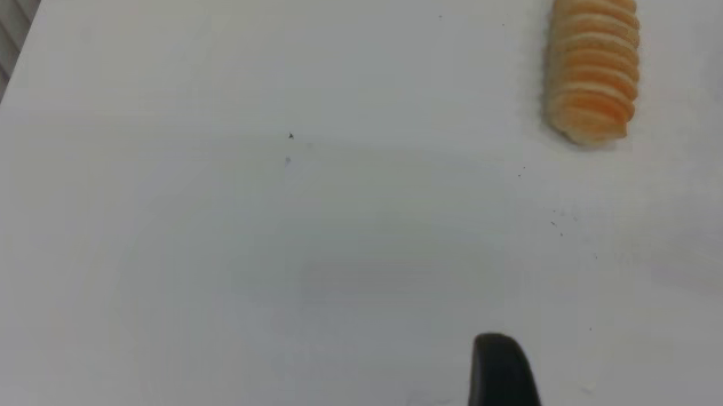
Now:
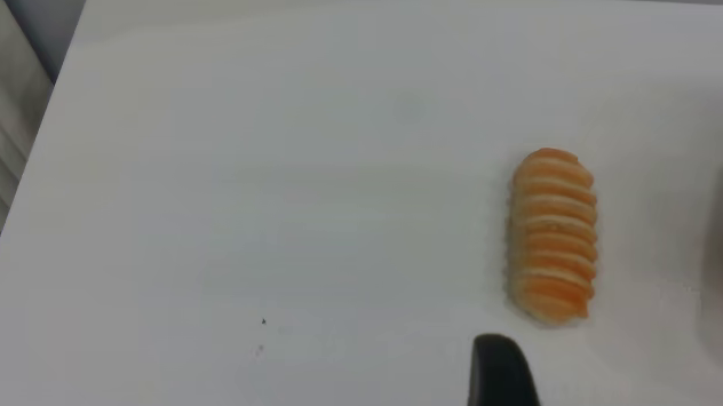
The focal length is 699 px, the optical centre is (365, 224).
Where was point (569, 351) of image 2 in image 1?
[605, 172]
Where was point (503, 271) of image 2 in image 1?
[539, 97]
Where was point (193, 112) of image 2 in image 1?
out of view
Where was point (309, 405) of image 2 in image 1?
[336, 215]
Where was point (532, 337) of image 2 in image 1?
[567, 160]
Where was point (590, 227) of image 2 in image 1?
[633, 48]
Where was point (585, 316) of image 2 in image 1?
[624, 136]
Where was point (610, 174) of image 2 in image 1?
[653, 6]
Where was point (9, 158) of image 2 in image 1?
[27, 8]
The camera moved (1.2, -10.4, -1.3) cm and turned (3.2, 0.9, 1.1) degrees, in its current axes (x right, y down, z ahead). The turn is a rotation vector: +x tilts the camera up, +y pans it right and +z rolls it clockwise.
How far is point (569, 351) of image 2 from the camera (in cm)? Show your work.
Match in image 1: (605, 172)
Lens distortion: small
Corrected for the turn = (605, 172) rotated by (-3.2, -0.9, -1.1) degrees = (591, 207)
Parallax in y = 207 - 351 = -144 px
Pixels from centre = 207 - 224 = -17 px
Depth = (focal length * move down - pixels from centre * move ahead) / parallax = (699 * (-10.4) - (-17) * (-1.3)) / (-144) = (-7269.6 - 22.1) / (-144) = -7291.7 / (-144) = 50.6 cm
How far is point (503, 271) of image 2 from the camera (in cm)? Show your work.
Match in image 1: (539, 97)
Lens distortion: small
Corrected for the turn = (539, 97) rotated by (-3.2, -0.9, -1.1) degrees = (524, 134)
Parallax in y = 134 - 271 = -137 px
Pixels from centre = 134 - 224 = -90 px
Depth = (focal length * move down - pixels from centre * move ahead) / parallax = (699 * (-10.4) - (-90) * (-1.3)) / (-137) = (-7269.6 - 117) / (-137) = -7386.6 / (-137) = 53.9 cm
